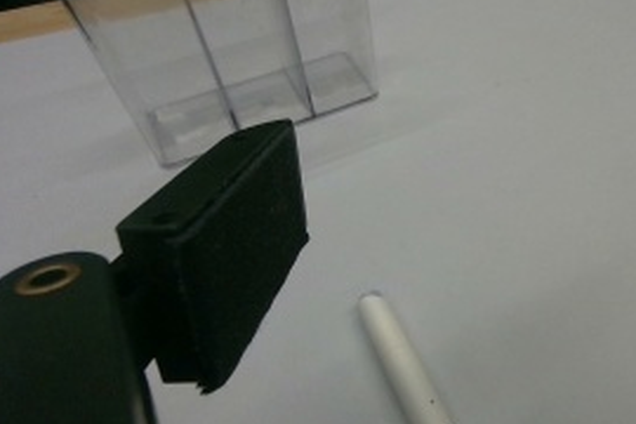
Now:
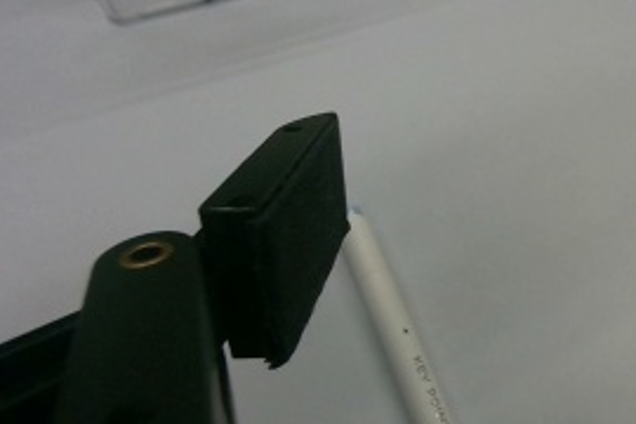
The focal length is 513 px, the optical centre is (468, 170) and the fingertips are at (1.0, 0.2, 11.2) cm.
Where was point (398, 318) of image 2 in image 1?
[423, 391]
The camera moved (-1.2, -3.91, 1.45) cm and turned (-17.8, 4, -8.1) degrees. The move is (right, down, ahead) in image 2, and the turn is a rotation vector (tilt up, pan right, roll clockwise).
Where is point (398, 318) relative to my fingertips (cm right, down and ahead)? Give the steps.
Same point in image 1: (423, 391)
Lens distortion: small
With the camera's turn undone = (423, 391) rotated by (17.8, -4, 8.1) degrees = (373, 211)
Shift in y = 211 − 318 = -107 px
Pixels from centre = 211 − 170 = 41 px
Depth = (focal length × move down − pixels from centre × move ahead) ÷ shift = (513 × (-3.91) − 41 × 1.45) ÷ (-107) = (-2005.83 − 59.45) ÷ (-107) = -2065.28 ÷ (-107) = 19.3 cm
Right of the camera = (x − centre x) × depth ÷ focal length = (398 − 468) × 19.3 ÷ 513 = -2.6 cm
Down from the camera = (y − centre y) × depth ÷ focal length = (318 − 170) × 19.3 ÷ 513 = 5.6 cm
Offset = (right, down, depth) − fingertips = (-2.6, 5.6, 19.3) − (1.0, 0.2, 11.2) = (-3.6, 5.4, 8.1) cm
Is that point where the fingertips would close? no
